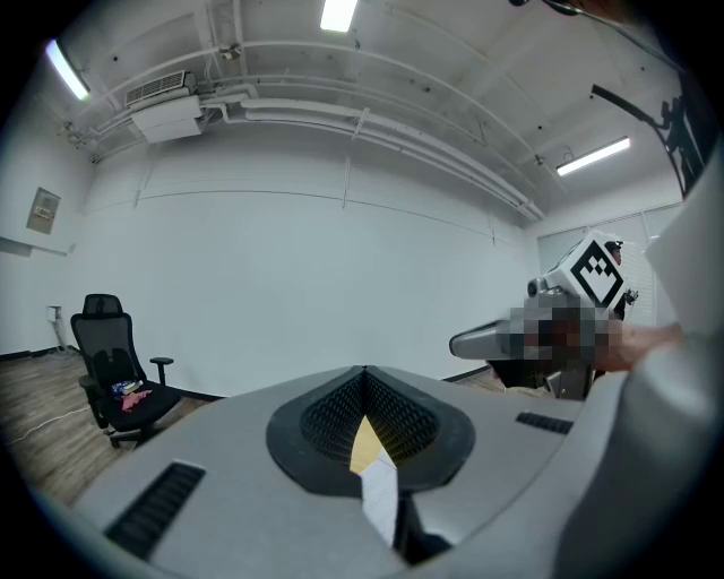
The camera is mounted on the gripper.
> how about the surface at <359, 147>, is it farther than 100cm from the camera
yes
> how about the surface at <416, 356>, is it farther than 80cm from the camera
yes
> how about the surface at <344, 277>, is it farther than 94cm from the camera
yes
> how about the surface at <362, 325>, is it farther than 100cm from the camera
yes
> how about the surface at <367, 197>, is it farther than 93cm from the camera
yes
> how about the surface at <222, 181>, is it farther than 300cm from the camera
no
